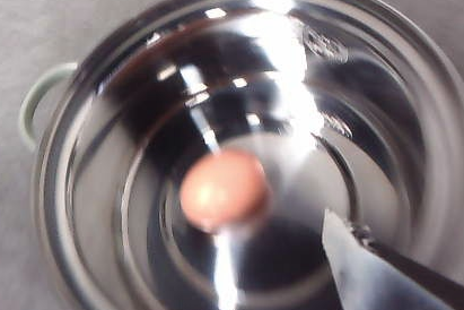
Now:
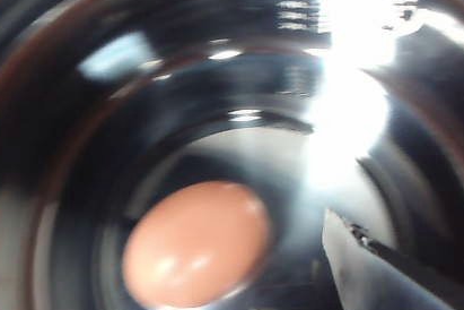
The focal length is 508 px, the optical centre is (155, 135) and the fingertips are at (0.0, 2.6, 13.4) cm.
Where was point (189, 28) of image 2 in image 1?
[217, 65]
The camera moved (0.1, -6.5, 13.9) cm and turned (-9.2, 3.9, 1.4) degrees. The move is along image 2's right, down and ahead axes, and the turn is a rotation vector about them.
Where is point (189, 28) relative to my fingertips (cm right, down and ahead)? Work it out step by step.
Match in image 1: (217, 65)
Lens distortion: small
Corrected for the turn = (217, 65) rotated by (9.2, -3.9, -1.4) degrees = (181, -21)
Shift in y = -21 − 28 = -49 px
Pixels from centre = -21 − 135 = -156 px
Depth = (focal length × move down − pixels from centre × move ahead) ÷ shift = (508 × (-6.5) − (-156) × 13.9) ÷ (-49) = (-3302 − (-2168.4)) ÷ (-49) = -1133.6 ÷ (-49) = 23.1 cm
Right of the camera = (x − centre x) × depth ÷ focal length = (189 − 155) × 23.1 ÷ 508 = 1.5 cm
Down from the camera = (y − centre y) × depth ÷ focal length = (28 − 135) × 23.1 ÷ 508 = -4.9 cm
Offset = (right, down, depth) − fingertips = (1.5, -4.9, 23.1) − (0.0, 2.6, 13.4) = (1.5, -7.5, 9.7) cm
Between the fingers? no
